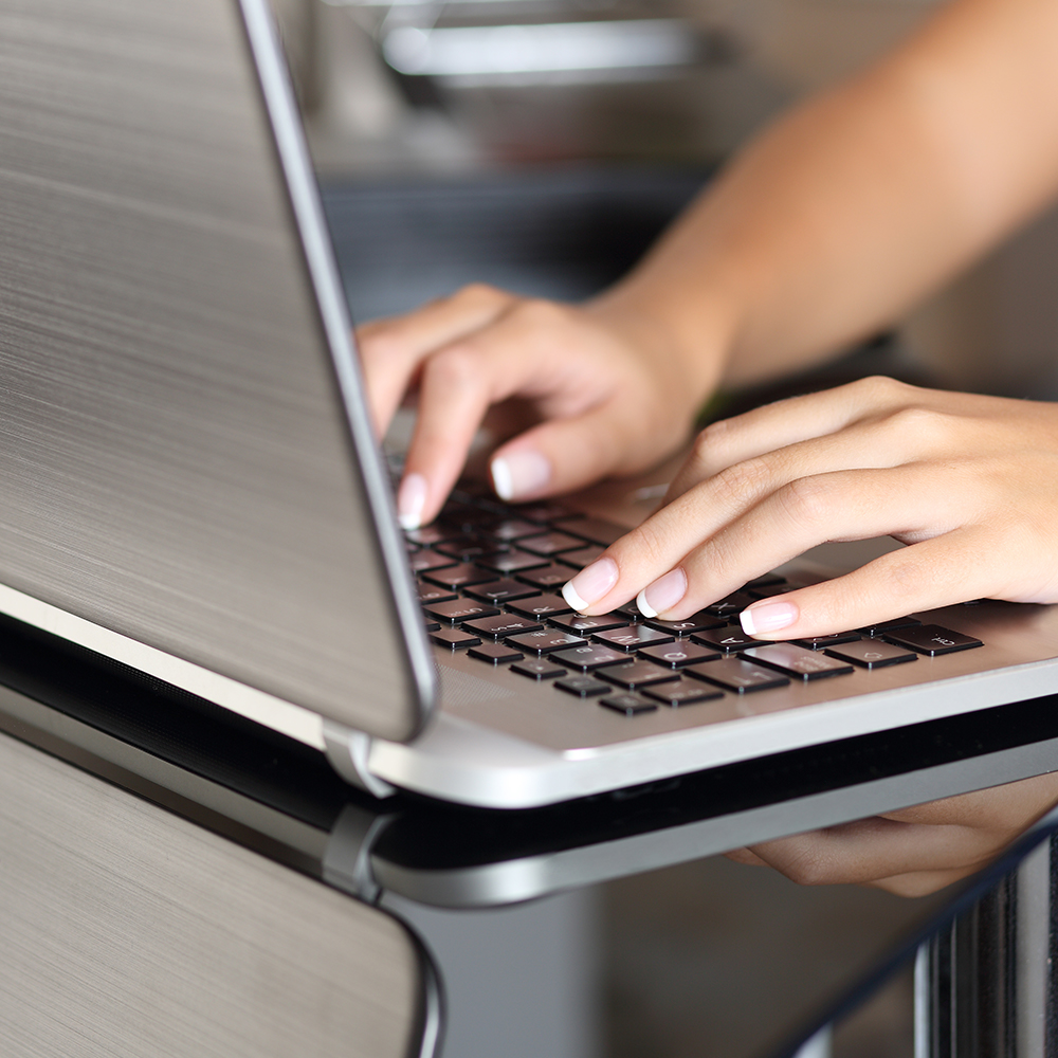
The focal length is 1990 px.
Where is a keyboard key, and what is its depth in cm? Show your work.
Location: (798, 661)
Edges: (745, 652), (851, 671)
Span in pixels = sqrt((851 - 745)^2 + (671 - 652)^2) = 108 px
Real span: about 2.2 cm
Distance from the camera = focal length * real span / span in pixels = 1990 * 2.2 / 108 = 40.5 cm
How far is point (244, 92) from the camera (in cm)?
33.4
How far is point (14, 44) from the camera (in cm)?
36.6
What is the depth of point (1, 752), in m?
0.410
